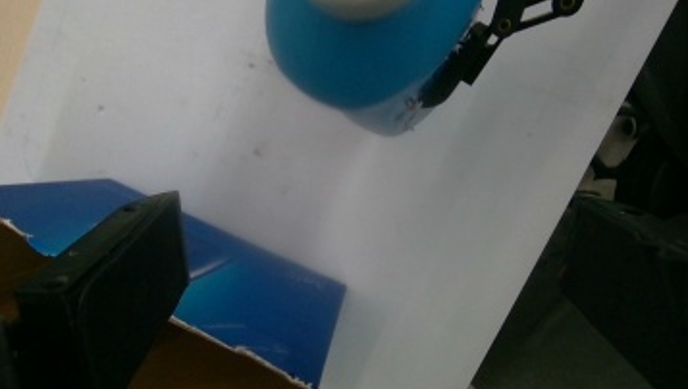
Depth to the spot at pixel (428, 311), please. A rough figure will do. -> 375 mm
I'd like to know the distance between the box at (239, 287) and the spot at pixel (282, 353). A rough figure will do. -> 69 mm
Which one is closer to the lens, the spot at pixel (37, 118) or the box at (239, 287), in this image? -> The box at (239, 287)
